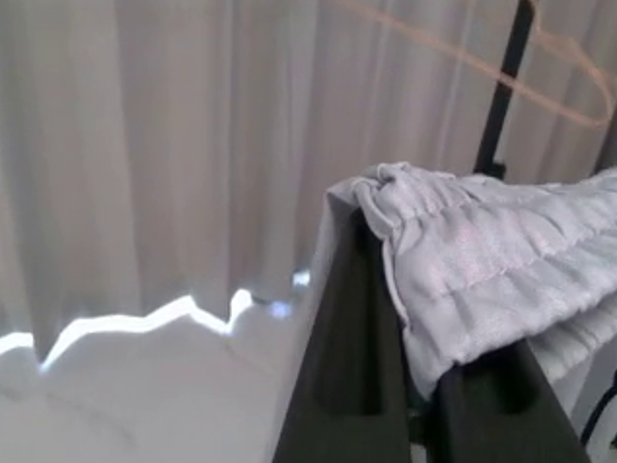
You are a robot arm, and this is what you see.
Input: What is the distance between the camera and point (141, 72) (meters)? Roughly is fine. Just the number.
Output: 1.2
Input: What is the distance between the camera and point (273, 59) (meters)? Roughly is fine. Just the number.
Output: 1.3
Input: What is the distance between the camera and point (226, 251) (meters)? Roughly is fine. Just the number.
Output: 1.5
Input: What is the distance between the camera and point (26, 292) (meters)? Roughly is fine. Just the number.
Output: 1.4
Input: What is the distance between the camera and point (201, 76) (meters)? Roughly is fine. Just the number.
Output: 1.3
